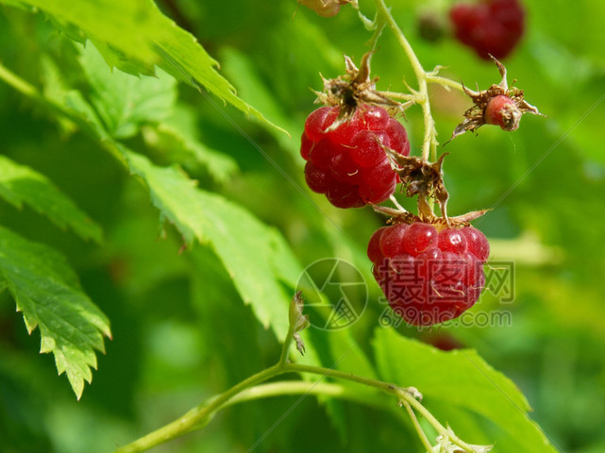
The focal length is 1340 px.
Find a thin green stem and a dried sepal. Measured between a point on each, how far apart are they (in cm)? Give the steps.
Thin green stem: pixel (416, 68), depth: about 19.1 cm
Dried sepal: pixel (495, 107), depth: about 18.8 cm
Offset in the image plane: about 1.3 cm
Depth offset = 19.1 - 18.8 = 0.3 cm
Distance = sqrt(offset in the image plane^2 + depth offset^2) = sqrt(1.3^2 + 0.3^2) = 1.3 cm
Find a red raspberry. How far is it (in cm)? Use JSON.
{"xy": [428, 270], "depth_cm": 18.6}
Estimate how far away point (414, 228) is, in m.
0.188
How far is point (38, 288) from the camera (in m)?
0.205
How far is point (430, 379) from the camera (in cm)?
22.9
